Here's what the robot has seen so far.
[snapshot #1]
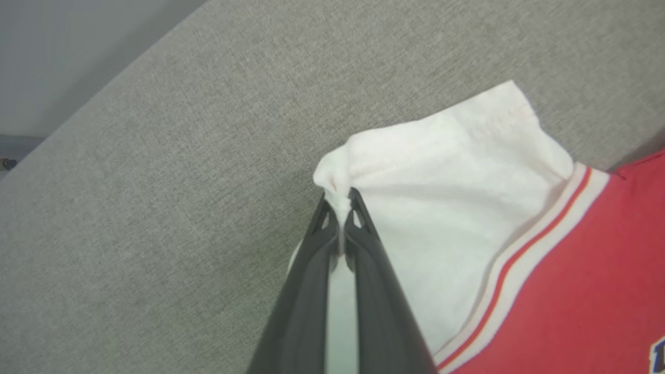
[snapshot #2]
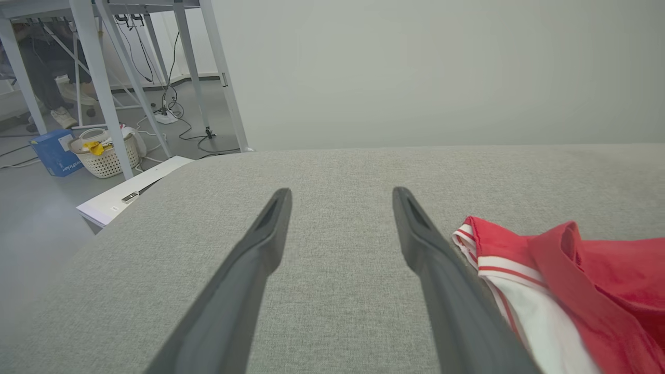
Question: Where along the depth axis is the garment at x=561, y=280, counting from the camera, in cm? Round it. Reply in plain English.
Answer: The garment at x=561, y=280 sits 16 centimetres from the camera.

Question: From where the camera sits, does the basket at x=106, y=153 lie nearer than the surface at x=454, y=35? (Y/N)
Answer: N

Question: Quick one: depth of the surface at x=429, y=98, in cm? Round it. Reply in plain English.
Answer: In camera coordinates, the surface at x=429, y=98 has a depth of 57 centimetres.

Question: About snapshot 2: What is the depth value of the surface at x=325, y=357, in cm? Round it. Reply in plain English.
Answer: The surface at x=325, y=357 is at a depth of 17 centimetres.

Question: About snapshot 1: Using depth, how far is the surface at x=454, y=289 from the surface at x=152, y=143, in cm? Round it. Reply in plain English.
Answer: A straight line from the surface at x=454, y=289 to the surface at x=152, y=143 would be 15 centimetres long.

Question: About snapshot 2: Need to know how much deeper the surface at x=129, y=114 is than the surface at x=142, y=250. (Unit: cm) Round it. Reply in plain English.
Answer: The depth gap between the surface at x=142, y=250 and the farther surface at x=129, y=114 is 170 centimetres.

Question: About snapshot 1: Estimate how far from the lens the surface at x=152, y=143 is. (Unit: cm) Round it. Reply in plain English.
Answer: The photo places the surface at x=152, y=143 at a depth of 12 centimetres.

